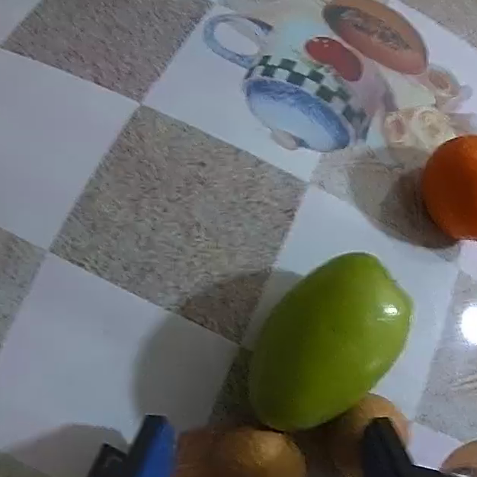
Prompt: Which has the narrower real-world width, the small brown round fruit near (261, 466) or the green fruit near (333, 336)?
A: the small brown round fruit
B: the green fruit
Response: A

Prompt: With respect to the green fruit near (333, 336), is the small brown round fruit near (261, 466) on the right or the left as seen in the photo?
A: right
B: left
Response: B

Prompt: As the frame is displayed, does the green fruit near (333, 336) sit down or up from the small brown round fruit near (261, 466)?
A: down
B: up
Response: B

